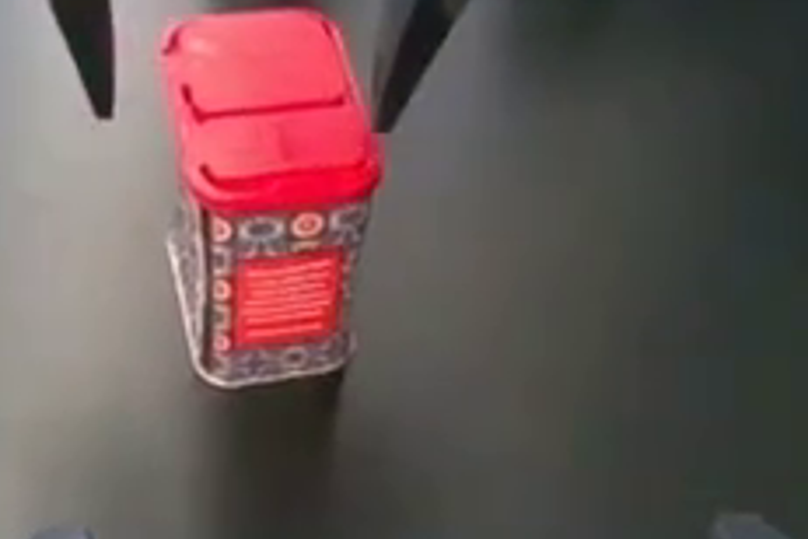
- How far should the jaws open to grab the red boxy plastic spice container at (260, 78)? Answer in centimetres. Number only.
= 4.5
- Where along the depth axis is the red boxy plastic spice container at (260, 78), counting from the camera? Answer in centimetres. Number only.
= 27.8
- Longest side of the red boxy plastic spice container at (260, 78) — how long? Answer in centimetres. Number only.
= 10.0
